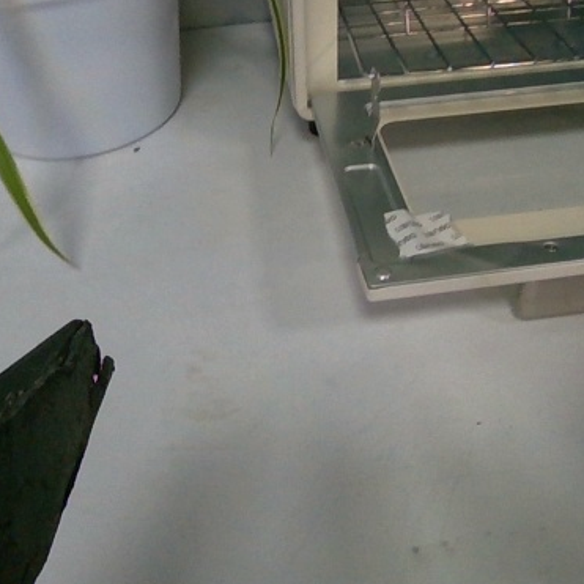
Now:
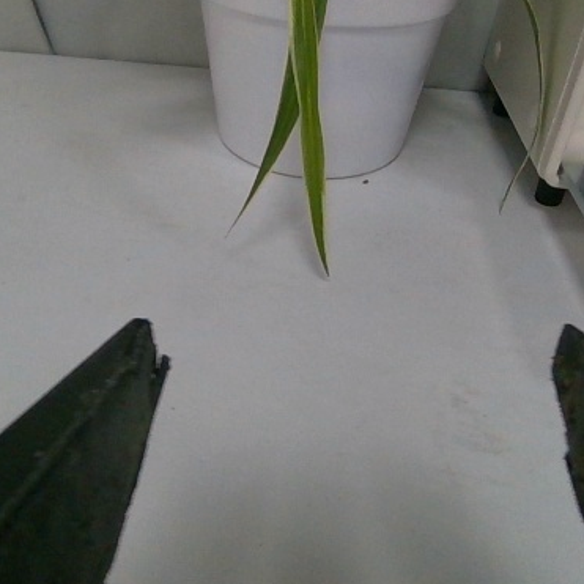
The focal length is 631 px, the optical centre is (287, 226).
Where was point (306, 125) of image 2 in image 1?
out of view
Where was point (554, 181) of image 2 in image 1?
[308, 114]
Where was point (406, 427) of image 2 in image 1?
[137, 410]
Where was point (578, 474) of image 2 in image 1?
on the gripper
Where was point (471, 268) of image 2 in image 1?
[231, 222]
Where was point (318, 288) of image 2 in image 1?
[69, 280]
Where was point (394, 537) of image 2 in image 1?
[106, 530]
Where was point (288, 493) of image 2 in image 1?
hidden
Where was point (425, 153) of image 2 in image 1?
[206, 103]
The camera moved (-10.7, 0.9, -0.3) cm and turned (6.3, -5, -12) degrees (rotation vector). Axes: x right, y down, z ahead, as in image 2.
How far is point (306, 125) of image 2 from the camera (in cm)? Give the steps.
Same point in image 1: out of view, so can't triangulate
Estimated depth ≈ 28.6 cm
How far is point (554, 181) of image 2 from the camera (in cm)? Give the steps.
Same point in image 1: (308, 114)
Lens distortion: small
Without the rotation = (308, 114) rotated by (-6.3, 5, 12) degrees = (378, 196)
Disparity in x = 378 - 554 = -176 px
Pixels from centre = 378 - 287 = 91 px
Depth = (focal length · move right - pixels from centre · move ahead) / disparity = (631 · (-10.7) - 91 · (-0.3)) / (-176) = (-6751.7 - (-27.3)) / (-176) = -6724.4 / (-176) = 38.2 cm
